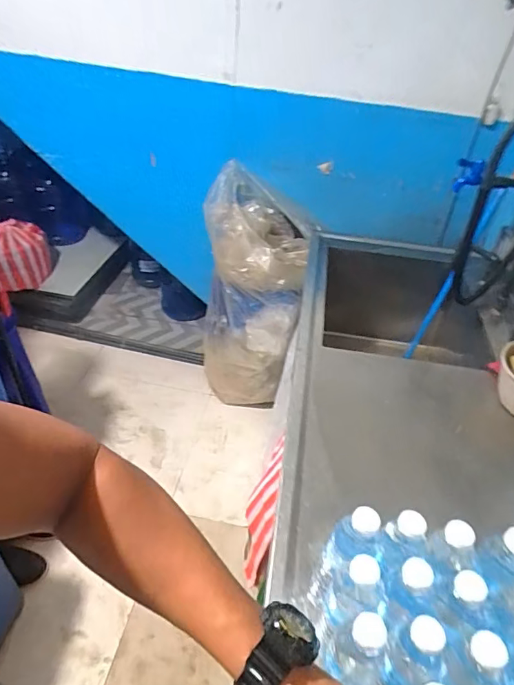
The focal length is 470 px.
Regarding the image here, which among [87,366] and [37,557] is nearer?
[37,557]

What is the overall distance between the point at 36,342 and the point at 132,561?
6.743 feet

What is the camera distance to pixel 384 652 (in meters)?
0.526

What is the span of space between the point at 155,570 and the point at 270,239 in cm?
141.8

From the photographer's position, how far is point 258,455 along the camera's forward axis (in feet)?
5.954

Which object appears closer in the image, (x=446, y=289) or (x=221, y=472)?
(x=446, y=289)

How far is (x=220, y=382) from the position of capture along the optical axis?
2003 mm

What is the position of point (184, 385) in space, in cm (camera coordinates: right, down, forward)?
(-32.0, 19.0, 208.7)

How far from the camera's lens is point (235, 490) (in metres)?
1.789

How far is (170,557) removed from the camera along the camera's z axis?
0.375 metres

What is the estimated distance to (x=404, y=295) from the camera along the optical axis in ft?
5.272

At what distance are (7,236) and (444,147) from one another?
6.055 ft

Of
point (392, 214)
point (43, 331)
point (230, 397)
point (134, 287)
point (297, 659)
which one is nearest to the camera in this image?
point (297, 659)

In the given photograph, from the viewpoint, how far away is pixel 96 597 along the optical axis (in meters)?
1.416

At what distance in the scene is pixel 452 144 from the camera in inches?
55.23

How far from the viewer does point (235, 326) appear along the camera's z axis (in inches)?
71.36

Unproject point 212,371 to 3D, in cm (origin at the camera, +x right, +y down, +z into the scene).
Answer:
(-19.0, 12.5, 203.1)

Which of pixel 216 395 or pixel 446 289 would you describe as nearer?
pixel 446 289

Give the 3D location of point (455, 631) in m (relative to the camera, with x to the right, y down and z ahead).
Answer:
(0.228, 0.331, 0.543)

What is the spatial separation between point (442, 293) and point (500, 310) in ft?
0.694

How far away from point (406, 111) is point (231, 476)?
1356mm

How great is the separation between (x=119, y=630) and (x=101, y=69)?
164.7cm

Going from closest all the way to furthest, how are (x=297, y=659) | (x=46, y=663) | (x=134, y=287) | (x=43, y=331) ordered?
(x=297, y=659), (x=46, y=663), (x=43, y=331), (x=134, y=287)
